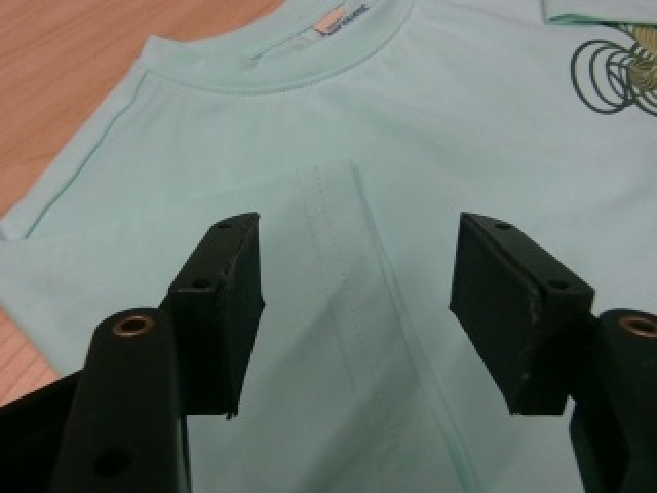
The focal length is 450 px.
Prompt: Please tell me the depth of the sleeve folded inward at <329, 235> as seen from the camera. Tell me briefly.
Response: Roughly 14.4 centimetres from the viewpoint.

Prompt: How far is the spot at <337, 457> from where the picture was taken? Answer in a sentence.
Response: It's 11.6 centimetres away.

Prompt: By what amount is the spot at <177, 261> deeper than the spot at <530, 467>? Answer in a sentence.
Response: It's 2.7 centimetres farther away.

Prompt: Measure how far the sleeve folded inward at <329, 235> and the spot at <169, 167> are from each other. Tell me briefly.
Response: Around 6.3 centimetres.

